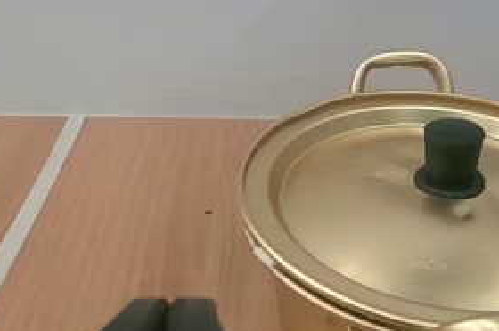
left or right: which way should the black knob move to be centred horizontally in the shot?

Left.

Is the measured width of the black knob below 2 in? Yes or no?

Yes.

